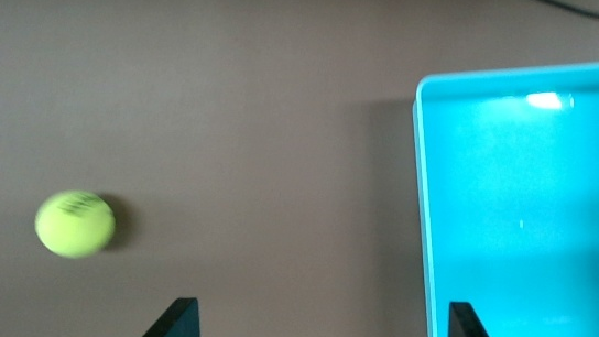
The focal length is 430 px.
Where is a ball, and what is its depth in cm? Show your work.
Location: (75, 224)
Edge pixels: (74, 191), (74, 258)
Size in pixels = 258 − 191 = 67 px
Real size ≈ 7.0 cm
Depth = focal length × real size / size in pixels = 430 × 7.0 / 67 = 44.9 cm
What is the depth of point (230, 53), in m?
0.468
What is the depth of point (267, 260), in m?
0.477
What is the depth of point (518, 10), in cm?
46.7
